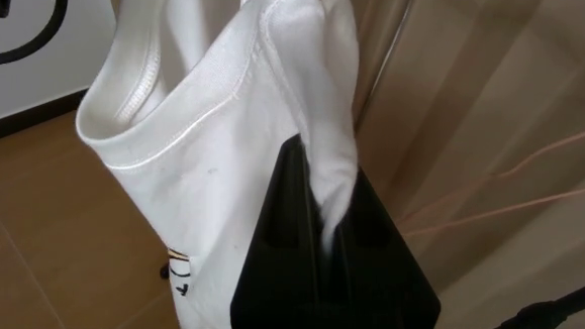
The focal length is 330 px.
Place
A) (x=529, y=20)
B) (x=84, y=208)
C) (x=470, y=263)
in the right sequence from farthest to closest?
1. (x=84, y=208)
2. (x=470, y=263)
3. (x=529, y=20)

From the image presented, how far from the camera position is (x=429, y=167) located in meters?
0.724

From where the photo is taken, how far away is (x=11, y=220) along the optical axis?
110.0cm

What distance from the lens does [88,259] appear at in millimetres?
1085

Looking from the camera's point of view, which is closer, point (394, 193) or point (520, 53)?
point (520, 53)

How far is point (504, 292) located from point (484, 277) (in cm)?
5.4

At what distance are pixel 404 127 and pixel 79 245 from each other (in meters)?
1.113

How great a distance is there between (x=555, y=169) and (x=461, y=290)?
0.470m

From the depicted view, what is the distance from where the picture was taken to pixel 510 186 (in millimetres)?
628

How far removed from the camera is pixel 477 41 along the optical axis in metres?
0.521

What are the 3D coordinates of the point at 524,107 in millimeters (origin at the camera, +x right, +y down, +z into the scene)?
(381, -94, 531)

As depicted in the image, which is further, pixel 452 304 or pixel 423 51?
pixel 452 304

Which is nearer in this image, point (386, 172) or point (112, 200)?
point (386, 172)

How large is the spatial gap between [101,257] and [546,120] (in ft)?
4.153

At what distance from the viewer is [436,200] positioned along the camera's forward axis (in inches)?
30.16

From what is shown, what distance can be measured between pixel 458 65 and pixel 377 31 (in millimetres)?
160

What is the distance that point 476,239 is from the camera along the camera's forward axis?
757 mm

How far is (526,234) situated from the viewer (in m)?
0.667

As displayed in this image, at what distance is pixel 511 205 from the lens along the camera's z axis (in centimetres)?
65.0

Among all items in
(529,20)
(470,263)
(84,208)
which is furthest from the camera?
(84,208)

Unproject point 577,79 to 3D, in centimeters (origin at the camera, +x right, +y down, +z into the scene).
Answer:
(41.1, -12.3, 46.6)

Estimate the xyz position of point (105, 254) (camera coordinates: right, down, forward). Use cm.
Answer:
(-64.0, 31.0, 110.9)

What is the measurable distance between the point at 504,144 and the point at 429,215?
0.902 ft
